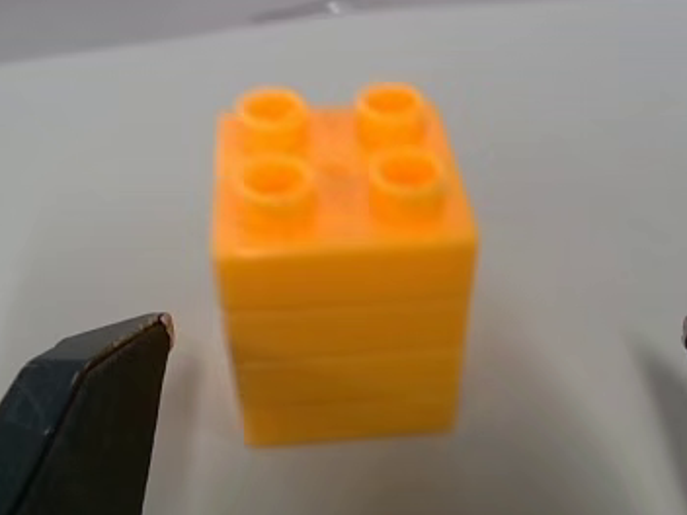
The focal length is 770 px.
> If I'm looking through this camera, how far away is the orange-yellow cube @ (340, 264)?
93 mm
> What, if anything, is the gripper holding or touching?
The gripper doesn't appear to be holding or touching anything.
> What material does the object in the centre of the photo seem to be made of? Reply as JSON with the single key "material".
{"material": "plastic"}
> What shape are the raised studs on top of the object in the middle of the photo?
The studs are short, round cylinders with hollow centres.
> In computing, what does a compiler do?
A compiler translates source code written by a programmer into another form, usually machine code, that a computer can run.
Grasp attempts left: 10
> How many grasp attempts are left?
10 grasp attempts
